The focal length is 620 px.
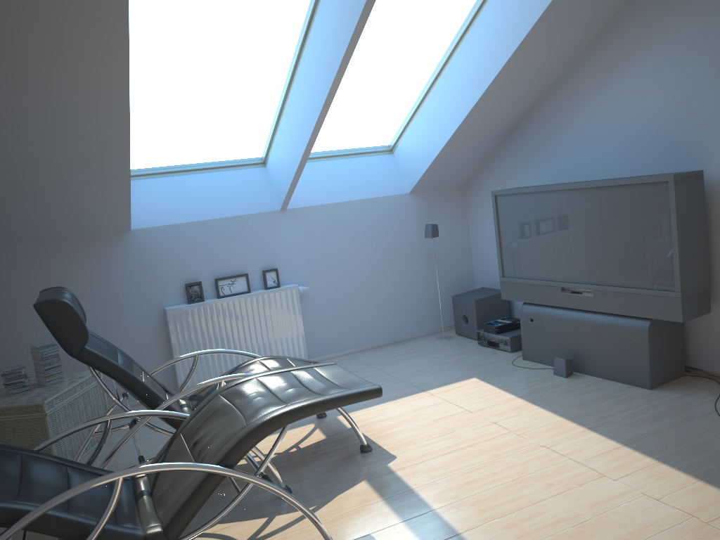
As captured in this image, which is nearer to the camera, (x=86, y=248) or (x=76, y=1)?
(x=76, y=1)

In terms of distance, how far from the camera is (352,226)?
6.14 m

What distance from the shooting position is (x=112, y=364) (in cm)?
325

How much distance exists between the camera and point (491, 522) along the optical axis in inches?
114

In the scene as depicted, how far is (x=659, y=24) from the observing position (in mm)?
4267

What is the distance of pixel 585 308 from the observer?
15.4 ft

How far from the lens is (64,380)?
4.47 meters

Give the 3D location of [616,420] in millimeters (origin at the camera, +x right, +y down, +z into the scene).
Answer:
(1579, 927, 3831)

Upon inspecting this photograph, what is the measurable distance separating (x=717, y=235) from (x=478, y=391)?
76.5 inches

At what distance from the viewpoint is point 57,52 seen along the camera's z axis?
329 cm

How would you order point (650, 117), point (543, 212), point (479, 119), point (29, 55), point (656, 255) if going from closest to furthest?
point (29, 55)
point (656, 255)
point (650, 117)
point (543, 212)
point (479, 119)

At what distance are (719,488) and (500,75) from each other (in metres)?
3.25

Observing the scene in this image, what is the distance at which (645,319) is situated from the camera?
427 centimetres

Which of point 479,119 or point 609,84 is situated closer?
point 609,84

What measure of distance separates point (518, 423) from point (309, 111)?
2713mm

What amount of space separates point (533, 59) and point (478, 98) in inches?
20.5

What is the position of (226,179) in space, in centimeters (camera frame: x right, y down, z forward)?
(-124, -84, 579)

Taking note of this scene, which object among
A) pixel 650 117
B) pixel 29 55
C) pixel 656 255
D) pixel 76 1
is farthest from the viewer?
pixel 650 117

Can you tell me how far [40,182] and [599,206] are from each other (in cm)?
390

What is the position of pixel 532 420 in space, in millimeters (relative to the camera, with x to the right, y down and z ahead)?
(1109, 964, 4005)

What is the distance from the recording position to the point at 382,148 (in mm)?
6517

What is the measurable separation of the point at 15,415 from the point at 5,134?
5.81 feet

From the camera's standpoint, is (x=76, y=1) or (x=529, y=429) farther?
(x=529, y=429)
